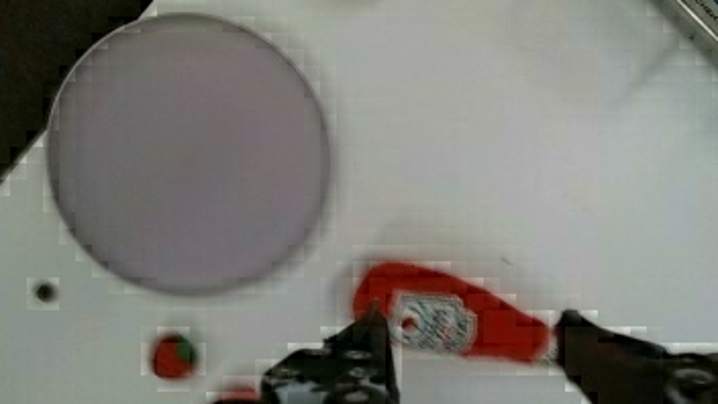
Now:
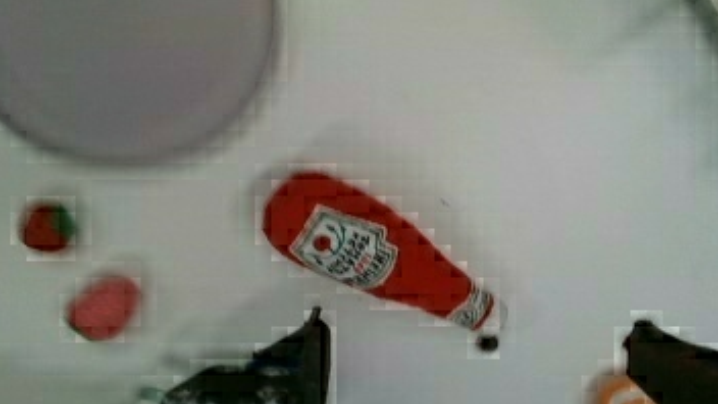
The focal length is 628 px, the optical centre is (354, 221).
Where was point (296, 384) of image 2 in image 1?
on the gripper
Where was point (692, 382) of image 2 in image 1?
on the gripper
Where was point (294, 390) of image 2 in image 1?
on the gripper
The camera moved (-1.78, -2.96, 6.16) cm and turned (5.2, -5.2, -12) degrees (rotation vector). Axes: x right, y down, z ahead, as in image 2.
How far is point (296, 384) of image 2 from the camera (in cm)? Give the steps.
In image 1: it moves with the camera, so can't triangulate
Depth by eye ≈ 11.6 cm
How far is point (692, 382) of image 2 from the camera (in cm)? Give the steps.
In image 1: it moves with the camera, so can't triangulate
Depth by eye ≈ 14.3 cm
